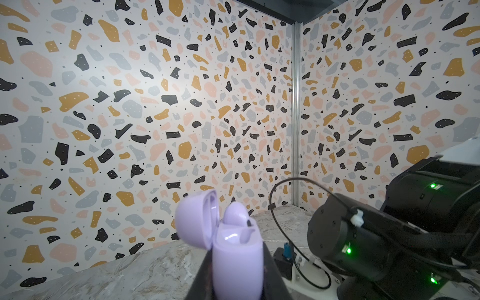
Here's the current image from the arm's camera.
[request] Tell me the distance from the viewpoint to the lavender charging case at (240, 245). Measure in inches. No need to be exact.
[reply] About 3in.
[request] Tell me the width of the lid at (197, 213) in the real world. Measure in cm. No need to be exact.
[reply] About 2cm.
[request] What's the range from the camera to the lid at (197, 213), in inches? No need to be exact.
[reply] About 3in.
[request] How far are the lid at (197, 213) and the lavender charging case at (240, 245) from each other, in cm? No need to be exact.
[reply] About 2cm.
